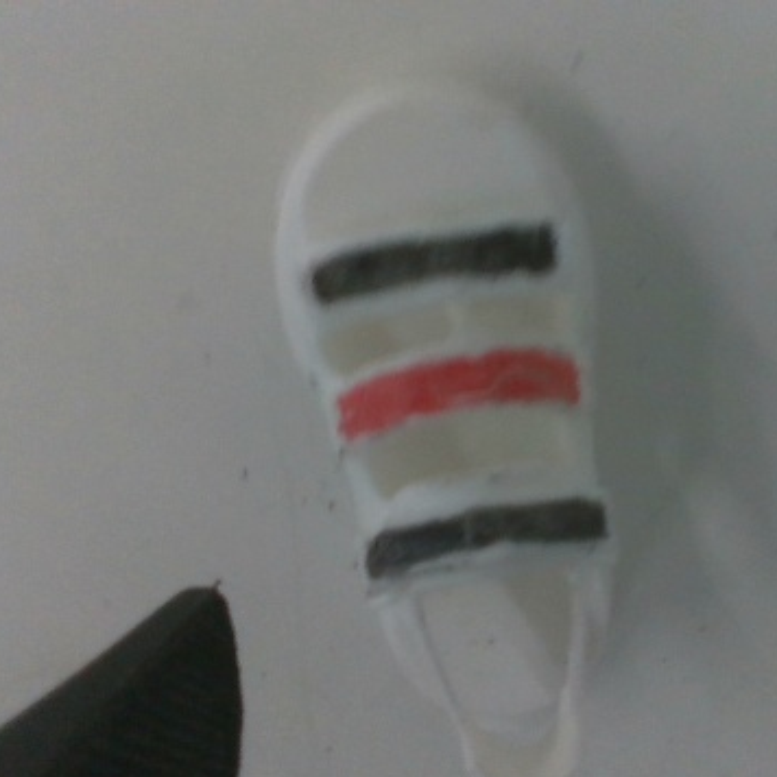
[INFO] the shoe at (457, 472) lateral offset from the jaws (inches; count right as positive): -0.5
[INFO] the shoe at (457, 472) forward distance from tips along the gripper's pointing direction (inches): 2.0
